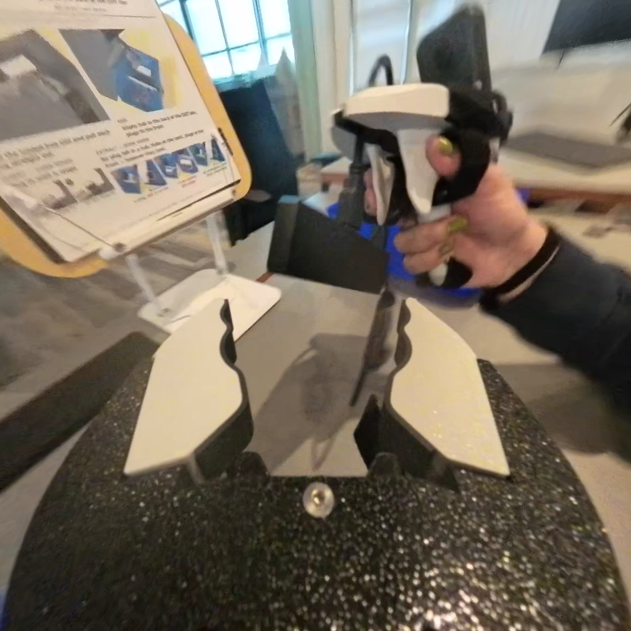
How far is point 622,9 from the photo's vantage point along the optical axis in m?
1.51

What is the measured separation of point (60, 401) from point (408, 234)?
47.1cm

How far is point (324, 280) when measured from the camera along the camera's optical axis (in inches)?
4.79

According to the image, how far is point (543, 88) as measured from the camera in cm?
269.4

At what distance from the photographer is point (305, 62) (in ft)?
11.00

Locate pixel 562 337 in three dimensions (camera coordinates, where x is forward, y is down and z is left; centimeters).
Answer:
(21.8, 1.8, -20.4)

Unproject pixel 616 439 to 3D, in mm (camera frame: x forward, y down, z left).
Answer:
(255, 120, -290)

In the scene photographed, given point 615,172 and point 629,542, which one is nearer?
point 629,542

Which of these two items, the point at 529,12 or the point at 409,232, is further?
the point at 529,12

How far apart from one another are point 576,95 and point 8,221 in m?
4.23

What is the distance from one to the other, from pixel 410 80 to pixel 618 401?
434.2 centimetres

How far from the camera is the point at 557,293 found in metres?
0.20

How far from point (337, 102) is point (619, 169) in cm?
412.9

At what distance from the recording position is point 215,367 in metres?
0.08

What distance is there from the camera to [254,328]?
1.391ft

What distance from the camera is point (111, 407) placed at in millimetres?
71

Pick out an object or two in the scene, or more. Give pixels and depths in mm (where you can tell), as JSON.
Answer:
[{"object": "dark mat", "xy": [52, 392], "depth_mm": 366}, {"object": "instruction board", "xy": [118, 136], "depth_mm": 311}, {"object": "dark USB hub", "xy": [324, 252], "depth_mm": 115}, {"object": "grey table", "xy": [300, 341], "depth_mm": 392}, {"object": "blurred dark cord", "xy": [375, 344]}, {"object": "blue bin", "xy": [430, 286]}]

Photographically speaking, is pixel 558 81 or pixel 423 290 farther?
pixel 558 81
